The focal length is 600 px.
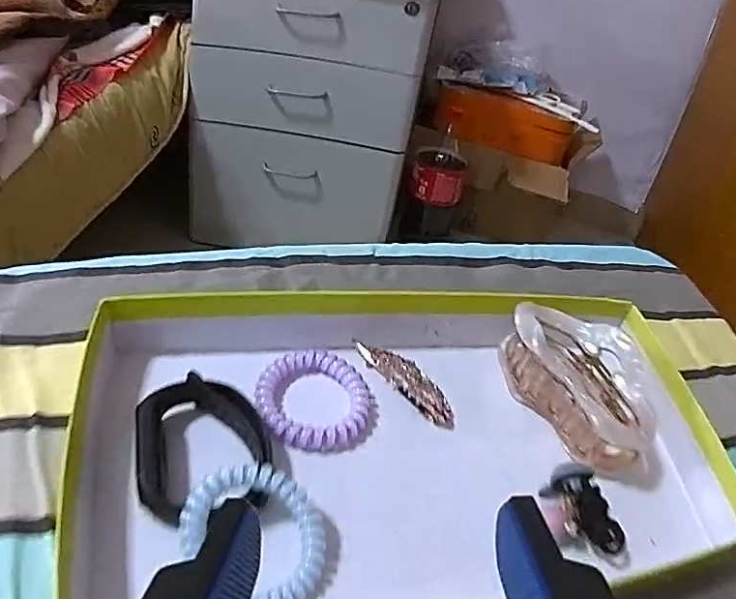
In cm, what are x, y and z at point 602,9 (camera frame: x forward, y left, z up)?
(116.5, -52.2, 67.1)

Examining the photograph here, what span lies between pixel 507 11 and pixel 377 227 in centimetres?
61.1

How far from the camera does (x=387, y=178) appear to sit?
1.02 metres

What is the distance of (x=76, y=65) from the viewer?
2.532ft

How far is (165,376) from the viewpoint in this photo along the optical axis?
260 mm

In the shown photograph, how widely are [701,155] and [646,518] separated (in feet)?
3.68

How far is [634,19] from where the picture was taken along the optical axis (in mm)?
1161

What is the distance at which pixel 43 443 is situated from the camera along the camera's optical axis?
0.723ft

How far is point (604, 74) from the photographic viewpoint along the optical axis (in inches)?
49.45

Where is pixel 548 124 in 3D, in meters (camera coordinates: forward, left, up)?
(1.141, -0.365, 0.362)

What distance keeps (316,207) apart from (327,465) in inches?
34.51

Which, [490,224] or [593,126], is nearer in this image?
[593,126]

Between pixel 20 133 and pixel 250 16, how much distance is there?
40.5cm

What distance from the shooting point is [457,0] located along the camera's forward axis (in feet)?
3.98

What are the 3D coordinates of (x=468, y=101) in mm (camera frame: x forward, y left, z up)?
(1134, -198, 399)

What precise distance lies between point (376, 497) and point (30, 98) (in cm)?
73.8

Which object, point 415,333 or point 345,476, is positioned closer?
point 345,476

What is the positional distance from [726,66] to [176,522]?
4.271ft

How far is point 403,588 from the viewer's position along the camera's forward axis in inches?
7.92

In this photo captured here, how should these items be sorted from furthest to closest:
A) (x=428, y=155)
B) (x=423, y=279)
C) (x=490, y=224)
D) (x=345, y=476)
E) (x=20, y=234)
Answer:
1. (x=490, y=224)
2. (x=428, y=155)
3. (x=20, y=234)
4. (x=423, y=279)
5. (x=345, y=476)

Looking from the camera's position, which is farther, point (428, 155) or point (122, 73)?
point (428, 155)

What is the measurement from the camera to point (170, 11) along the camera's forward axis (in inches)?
36.33

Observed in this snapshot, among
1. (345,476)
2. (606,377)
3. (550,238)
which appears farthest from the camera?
(550,238)
